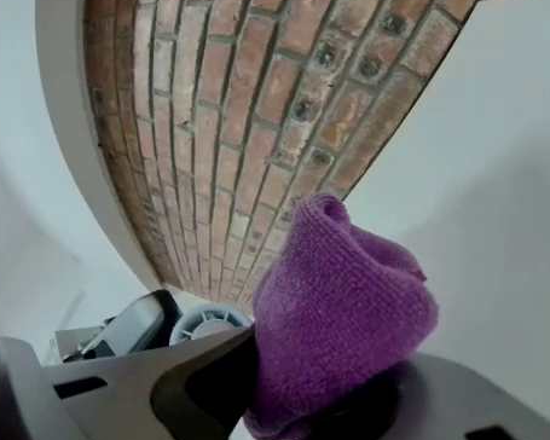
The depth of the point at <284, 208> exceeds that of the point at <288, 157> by 91 mm.
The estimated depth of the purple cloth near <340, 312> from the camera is 59 mm.
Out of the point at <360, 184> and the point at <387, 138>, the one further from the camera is the point at <360, 184>.
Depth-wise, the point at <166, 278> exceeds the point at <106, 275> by 375 mm.
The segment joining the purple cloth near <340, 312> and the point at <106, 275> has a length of 1167 mm.
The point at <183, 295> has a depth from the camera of 1196 mm.
